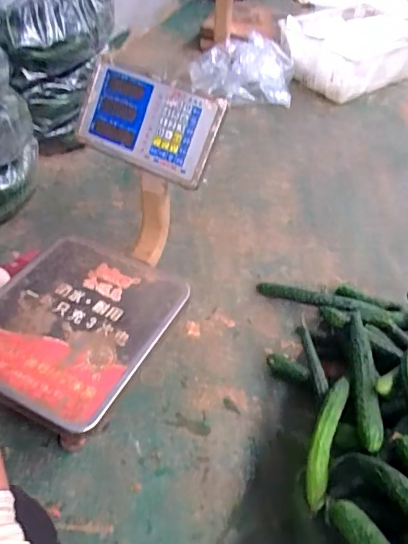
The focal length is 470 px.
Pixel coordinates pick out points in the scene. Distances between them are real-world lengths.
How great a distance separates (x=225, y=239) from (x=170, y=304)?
30.6cm

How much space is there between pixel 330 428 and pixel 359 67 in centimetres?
126.9

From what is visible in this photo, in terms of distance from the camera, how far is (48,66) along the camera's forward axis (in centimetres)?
102.8

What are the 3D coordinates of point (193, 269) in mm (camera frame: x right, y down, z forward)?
(-23, -5, 1039)

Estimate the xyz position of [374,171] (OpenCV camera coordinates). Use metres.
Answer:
(0.482, -0.284, 1.313)

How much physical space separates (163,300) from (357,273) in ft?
1.55

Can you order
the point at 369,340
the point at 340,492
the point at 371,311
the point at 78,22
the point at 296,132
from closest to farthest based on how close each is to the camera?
the point at 340,492, the point at 369,340, the point at 371,311, the point at 78,22, the point at 296,132

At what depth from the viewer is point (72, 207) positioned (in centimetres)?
116.4

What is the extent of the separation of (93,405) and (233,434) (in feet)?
0.79

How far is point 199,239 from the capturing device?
3.502 feet

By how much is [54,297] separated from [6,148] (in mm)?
368

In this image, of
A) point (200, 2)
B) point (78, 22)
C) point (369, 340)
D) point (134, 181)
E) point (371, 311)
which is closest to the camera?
point (369, 340)

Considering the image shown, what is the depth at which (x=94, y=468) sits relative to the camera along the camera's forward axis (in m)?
0.73

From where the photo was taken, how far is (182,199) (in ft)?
3.79

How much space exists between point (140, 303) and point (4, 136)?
0.46 meters

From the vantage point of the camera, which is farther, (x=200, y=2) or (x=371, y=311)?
(x=200, y=2)

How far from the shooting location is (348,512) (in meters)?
0.55

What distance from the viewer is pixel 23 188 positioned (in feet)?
3.52

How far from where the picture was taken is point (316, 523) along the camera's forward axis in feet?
2.01

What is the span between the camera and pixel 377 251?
1.10 meters

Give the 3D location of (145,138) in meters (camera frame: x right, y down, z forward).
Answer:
(-0.094, -0.216, 0.774)

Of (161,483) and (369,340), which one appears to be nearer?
(161,483)
